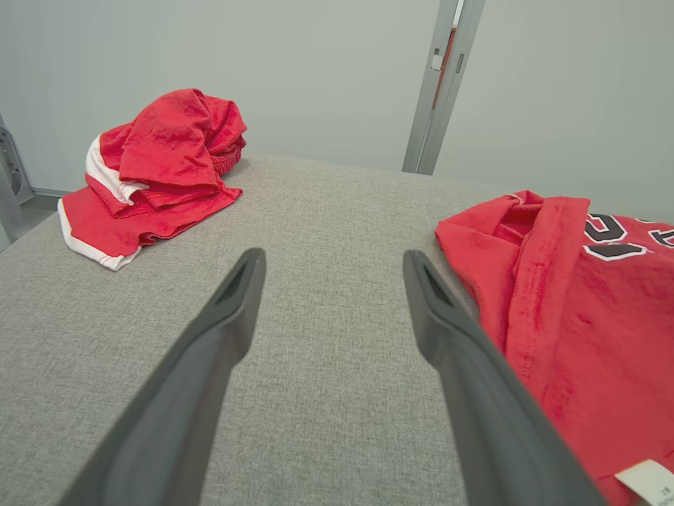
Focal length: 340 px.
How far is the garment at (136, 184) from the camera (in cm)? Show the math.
Physical size ~ 21.4 cm
Edge pixels: (62, 228), (243, 123)
Size in pixels = sqrt((243 - 62)**2 + (228 - 123)**2) = 209 px
Distance from the camera = focal length * physical size / size in pixels = 340 * 21.4 / 209 = 34.8 cm
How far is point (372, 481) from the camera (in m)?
0.17
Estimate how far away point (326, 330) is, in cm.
22.9
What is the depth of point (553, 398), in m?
0.20
